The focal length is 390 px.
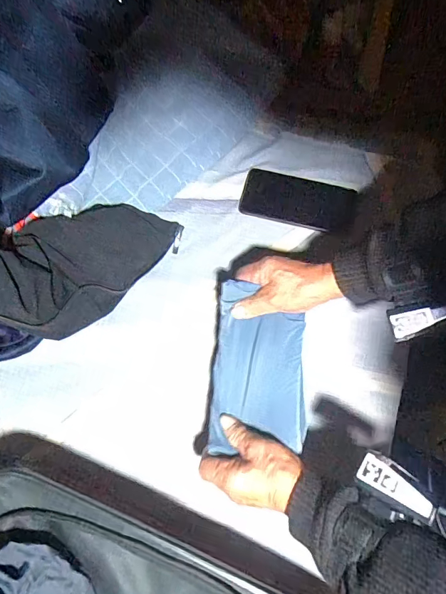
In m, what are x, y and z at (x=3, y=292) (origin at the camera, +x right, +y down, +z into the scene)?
(-0.247, -0.005, 0.443)

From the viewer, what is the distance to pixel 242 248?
0.59 m

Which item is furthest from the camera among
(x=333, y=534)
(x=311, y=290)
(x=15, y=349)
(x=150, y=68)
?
(x=150, y=68)

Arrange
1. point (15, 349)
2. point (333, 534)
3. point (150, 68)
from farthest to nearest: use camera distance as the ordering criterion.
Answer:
1. point (150, 68)
2. point (15, 349)
3. point (333, 534)

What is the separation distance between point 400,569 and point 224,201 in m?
0.49

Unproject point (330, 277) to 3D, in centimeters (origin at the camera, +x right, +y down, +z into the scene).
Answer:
(12.3, -2.2, 45.0)

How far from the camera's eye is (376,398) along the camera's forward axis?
1.744 ft

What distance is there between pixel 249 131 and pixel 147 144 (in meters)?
0.16

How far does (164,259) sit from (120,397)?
210mm

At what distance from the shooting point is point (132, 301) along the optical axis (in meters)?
0.59

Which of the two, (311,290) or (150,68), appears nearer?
(311,290)

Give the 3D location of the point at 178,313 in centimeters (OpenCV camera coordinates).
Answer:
(-6.6, 2.5, 58.6)

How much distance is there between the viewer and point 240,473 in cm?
41.5

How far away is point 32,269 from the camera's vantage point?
47.3 centimetres

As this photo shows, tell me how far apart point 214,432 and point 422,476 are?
10.83 inches

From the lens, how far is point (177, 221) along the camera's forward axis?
59.9cm

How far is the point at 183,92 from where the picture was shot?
59.5cm

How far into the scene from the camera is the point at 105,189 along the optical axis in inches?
22.81

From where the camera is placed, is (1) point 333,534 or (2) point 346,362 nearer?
(1) point 333,534

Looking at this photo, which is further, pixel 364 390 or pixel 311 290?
pixel 364 390

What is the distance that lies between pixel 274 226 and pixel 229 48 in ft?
0.87

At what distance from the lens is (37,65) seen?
49.1 cm

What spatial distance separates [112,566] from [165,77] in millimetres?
673
